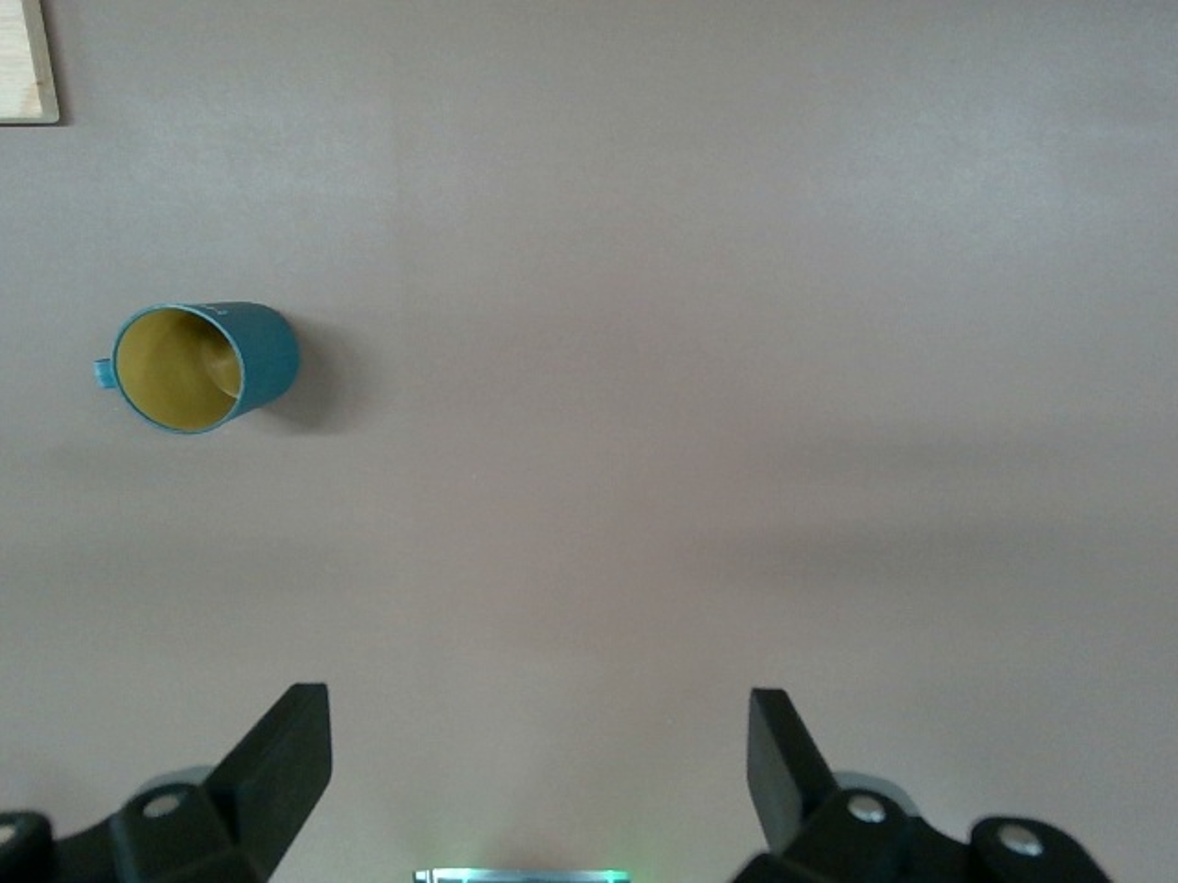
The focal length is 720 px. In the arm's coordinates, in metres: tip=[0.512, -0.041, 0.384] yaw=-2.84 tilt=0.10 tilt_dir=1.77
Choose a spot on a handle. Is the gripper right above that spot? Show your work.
Handle: at (103, 372)
Where the gripper would land: (579, 416)
Offset right in the image ≈ -0.308 m
Offset up in the image ≈ 0.044 m
Image right, in the arm's axes = (cos(yaw), sin(yaw)) = (cos(-2.84), sin(-2.84)) = (-0.955, -0.297)
Image up, in the arm's axes = (-sin(yaw), cos(yaw)) = (0.297, -0.955)
Move = offset right * image right + offset up * image up = -0.308 * (-0.955, -0.297) + 0.044 * (0.297, -0.955) = (0.307, 0.049) m
Target = tip + move = (0.512, -0.041) + (0.307, 0.049) = (0.819, 0.008) m
Distance to move = sqrt(0.307^2 + 0.049^2) = 0.311 m
Lined up (within 0.02 m)? 0.311 >= 0.02, so no
